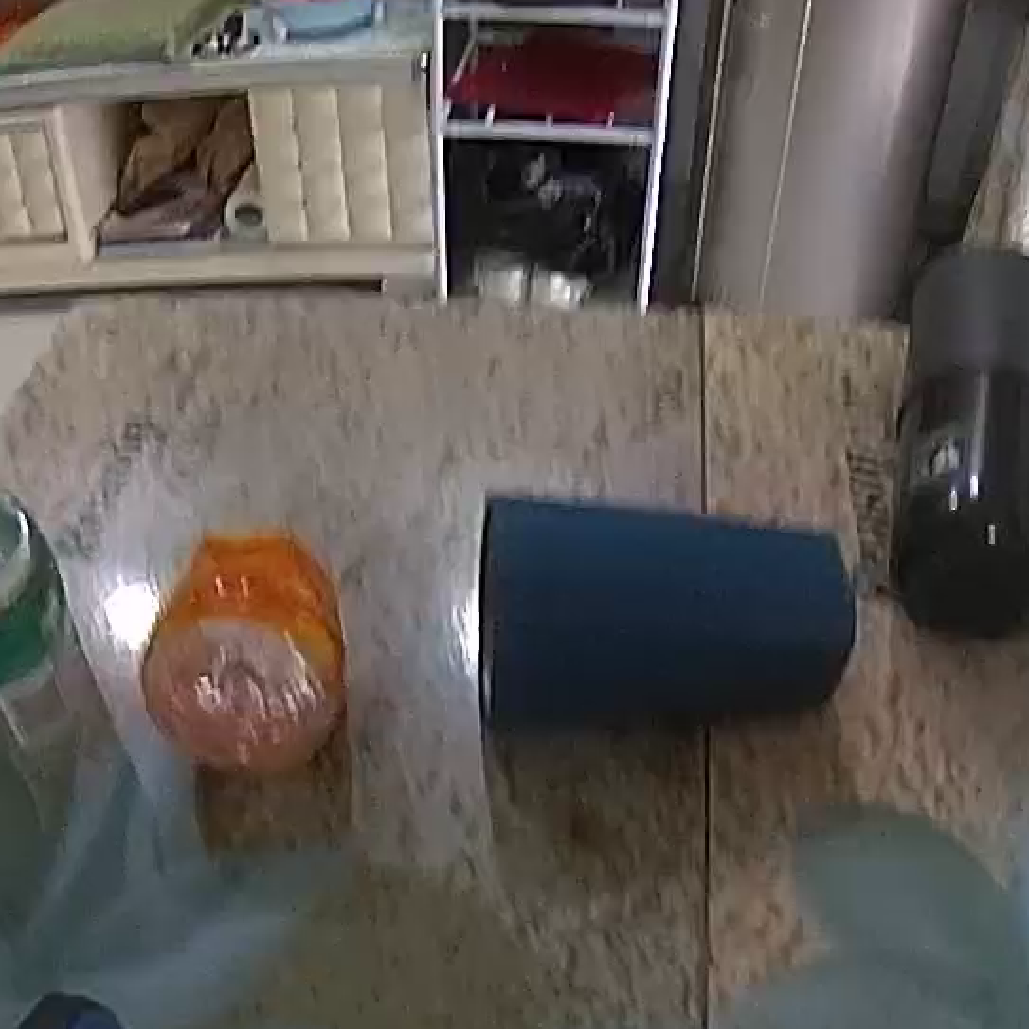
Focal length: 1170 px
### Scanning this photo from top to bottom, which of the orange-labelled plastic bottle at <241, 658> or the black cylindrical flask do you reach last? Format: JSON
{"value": "the orange-labelled plastic bottle"}

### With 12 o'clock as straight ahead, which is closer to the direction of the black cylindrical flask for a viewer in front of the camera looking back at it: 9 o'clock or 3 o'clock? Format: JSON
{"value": "9 o'clock"}

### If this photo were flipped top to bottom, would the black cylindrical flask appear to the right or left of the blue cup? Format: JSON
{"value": "right"}

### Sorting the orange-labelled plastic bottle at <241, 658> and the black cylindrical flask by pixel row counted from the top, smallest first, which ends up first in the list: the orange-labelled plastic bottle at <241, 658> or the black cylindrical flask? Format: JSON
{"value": "the black cylindrical flask"}

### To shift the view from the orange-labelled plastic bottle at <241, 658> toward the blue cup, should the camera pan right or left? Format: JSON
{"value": "right"}

